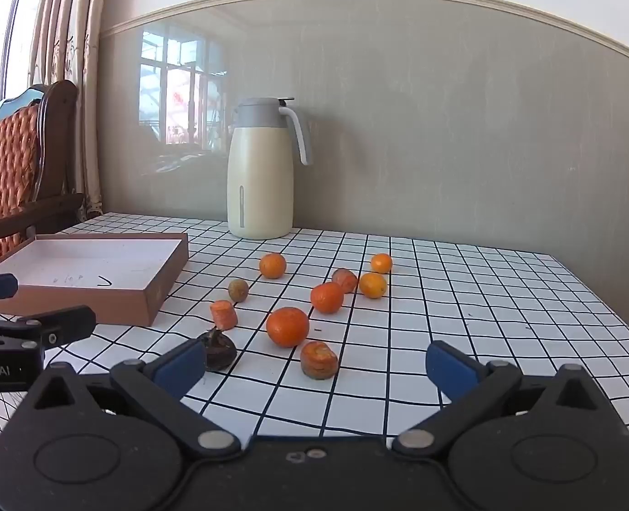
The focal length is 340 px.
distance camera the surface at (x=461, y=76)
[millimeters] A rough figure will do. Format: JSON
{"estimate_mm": 595}

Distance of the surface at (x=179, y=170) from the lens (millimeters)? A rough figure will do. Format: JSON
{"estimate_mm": 794}

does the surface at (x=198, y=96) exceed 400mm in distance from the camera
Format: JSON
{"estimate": true}

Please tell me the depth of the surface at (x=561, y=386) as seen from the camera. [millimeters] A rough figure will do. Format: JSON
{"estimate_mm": 65}

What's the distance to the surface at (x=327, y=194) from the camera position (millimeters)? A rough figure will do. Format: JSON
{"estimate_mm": 736}

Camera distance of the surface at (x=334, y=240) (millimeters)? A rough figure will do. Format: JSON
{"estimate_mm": 670}

